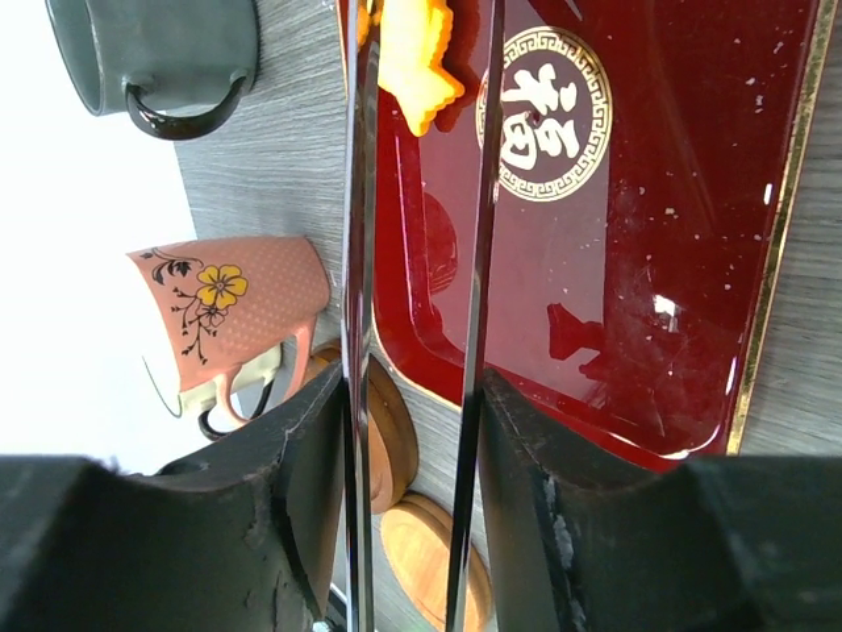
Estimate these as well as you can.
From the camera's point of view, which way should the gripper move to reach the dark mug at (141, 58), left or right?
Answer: left
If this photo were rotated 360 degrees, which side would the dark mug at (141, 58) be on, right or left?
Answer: left
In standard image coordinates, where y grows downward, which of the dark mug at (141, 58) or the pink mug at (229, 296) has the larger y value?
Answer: the pink mug
